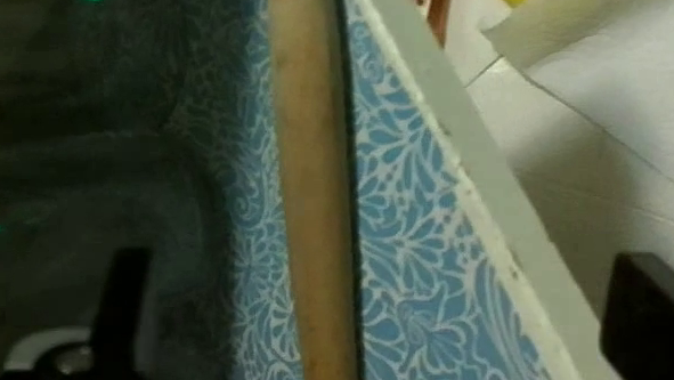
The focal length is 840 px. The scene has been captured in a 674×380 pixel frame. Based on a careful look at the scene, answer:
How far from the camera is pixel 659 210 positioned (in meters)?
0.581

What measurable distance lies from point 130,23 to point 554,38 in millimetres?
347

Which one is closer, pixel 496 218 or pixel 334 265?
pixel 496 218

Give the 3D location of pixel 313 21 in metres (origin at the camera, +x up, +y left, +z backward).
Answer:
(0.050, 0.008, -0.248)

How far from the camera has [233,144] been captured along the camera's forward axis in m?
0.299

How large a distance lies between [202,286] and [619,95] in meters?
0.364

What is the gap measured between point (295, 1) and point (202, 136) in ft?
0.271

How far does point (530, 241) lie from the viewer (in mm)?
234

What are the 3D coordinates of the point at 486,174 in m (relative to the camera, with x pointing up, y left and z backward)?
(0.004, -0.040, -0.240)

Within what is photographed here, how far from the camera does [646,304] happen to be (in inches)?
6.05

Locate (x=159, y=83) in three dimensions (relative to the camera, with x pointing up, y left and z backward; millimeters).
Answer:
(41, 69, -318)

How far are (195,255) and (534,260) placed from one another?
129 mm

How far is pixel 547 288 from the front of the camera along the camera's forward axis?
0.229 m

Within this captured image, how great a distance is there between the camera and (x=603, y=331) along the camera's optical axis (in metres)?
0.170

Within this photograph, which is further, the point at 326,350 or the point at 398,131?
the point at 326,350

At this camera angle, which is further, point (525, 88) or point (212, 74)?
point (525, 88)

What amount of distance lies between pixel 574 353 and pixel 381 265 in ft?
0.209

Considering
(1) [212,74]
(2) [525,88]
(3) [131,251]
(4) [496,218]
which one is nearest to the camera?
(3) [131,251]

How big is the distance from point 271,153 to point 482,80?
1.266 ft

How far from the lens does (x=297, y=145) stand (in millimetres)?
258

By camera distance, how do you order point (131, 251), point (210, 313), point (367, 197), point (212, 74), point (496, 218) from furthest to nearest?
point (210, 313) → point (212, 74) → point (367, 197) → point (496, 218) → point (131, 251)

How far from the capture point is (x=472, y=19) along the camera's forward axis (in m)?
0.637

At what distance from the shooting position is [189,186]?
308 mm
